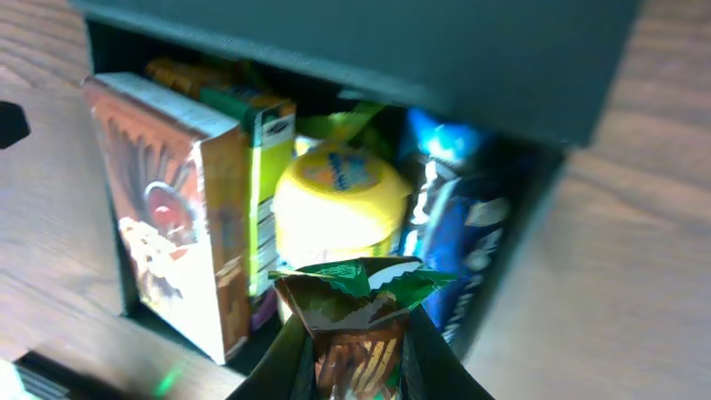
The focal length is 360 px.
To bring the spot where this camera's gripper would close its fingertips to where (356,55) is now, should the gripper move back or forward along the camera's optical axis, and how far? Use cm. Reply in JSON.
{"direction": "forward", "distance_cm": 2.4}

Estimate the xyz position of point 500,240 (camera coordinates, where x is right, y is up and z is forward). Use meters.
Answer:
(0.063, -0.018, 0.152)

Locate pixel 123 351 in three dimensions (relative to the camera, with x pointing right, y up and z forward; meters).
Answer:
(-0.266, -0.178, 0.415)

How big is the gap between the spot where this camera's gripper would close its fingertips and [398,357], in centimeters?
2.0

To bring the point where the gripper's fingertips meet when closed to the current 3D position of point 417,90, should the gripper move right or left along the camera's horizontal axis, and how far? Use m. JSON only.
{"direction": "right", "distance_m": 0.021}

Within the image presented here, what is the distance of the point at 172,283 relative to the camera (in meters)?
0.187

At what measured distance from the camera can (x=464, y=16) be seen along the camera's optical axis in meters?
0.111

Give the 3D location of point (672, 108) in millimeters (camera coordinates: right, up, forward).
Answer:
(142, 40, 159)

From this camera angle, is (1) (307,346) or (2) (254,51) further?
(2) (254,51)

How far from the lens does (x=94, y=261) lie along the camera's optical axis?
1.184ft

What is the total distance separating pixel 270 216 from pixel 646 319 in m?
0.215

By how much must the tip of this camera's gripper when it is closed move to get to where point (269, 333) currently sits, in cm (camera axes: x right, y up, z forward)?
(-5.4, -5.3, 13.9)

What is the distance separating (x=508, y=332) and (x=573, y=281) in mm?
55

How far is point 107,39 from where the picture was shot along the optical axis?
0.515 ft

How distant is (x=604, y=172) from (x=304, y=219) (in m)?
0.149

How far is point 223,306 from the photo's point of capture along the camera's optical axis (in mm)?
187

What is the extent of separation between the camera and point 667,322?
0.196 meters

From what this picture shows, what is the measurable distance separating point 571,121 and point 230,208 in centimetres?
13.4

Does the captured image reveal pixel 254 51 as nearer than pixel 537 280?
Yes

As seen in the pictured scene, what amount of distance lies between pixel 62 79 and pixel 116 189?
175 mm

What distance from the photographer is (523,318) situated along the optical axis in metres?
0.224

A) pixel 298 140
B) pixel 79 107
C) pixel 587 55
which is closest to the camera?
pixel 587 55

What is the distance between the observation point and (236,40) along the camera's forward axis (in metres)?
0.129

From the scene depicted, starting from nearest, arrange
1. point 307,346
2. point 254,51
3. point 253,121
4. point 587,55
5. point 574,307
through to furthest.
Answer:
point 307,346
point 587,55
point 254,51
point 253,121
point 574,307

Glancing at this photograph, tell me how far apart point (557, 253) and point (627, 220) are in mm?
37

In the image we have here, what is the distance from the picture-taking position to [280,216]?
0.513ft

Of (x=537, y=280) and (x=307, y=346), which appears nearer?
(x=307, y=346)
